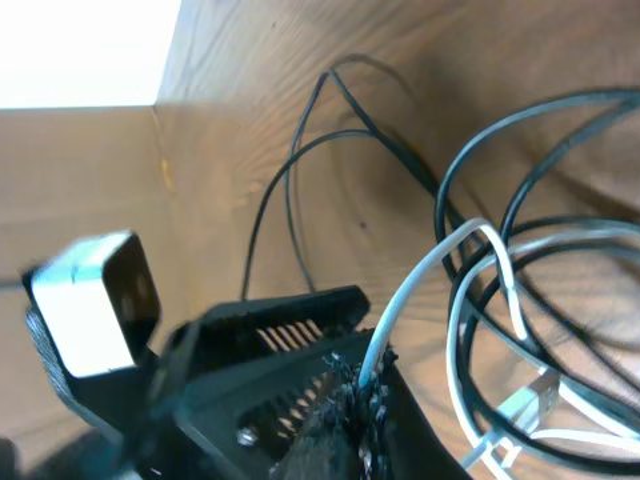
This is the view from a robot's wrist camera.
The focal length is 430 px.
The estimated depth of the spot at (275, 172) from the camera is 49.0 centimeters.
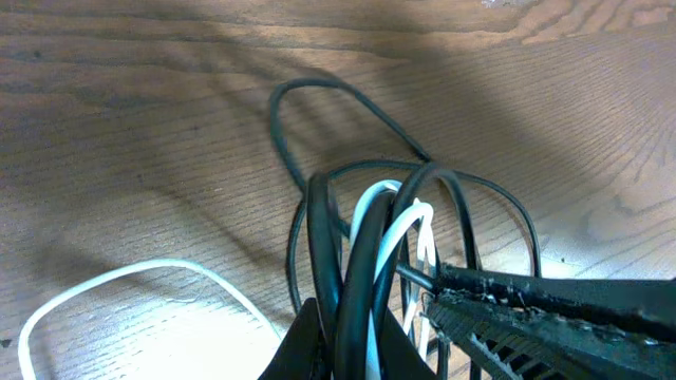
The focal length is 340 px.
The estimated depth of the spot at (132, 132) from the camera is 17.5 centimeters.
